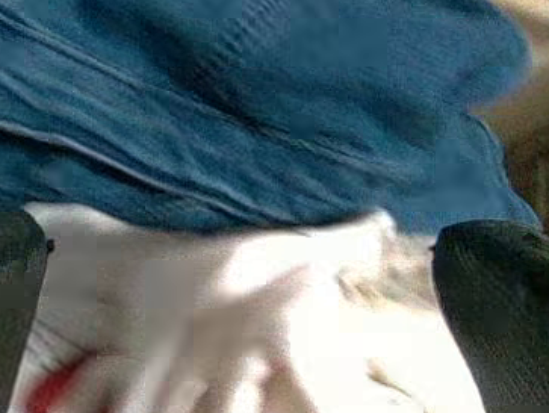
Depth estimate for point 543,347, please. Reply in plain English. Its depth is about 7.9 cm.
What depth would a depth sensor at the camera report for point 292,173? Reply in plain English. About 16.4 cm.
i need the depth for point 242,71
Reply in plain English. That's 15.4 cm.
